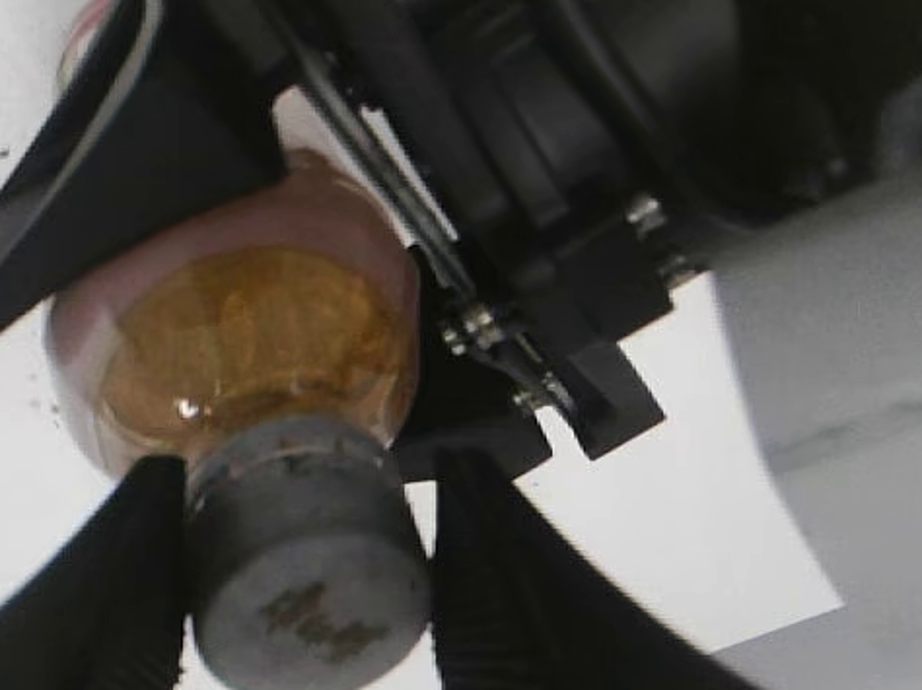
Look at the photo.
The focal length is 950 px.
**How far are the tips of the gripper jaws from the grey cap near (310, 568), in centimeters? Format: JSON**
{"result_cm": 1.3}

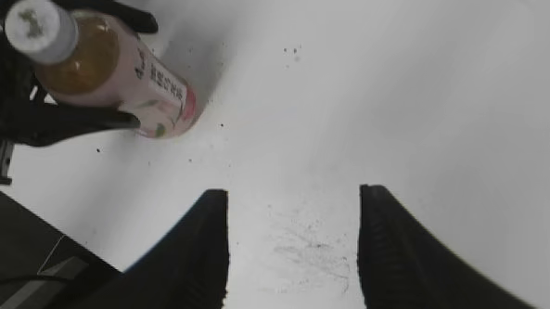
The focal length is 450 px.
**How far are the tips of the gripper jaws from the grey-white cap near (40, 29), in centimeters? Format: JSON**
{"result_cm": 18.5}

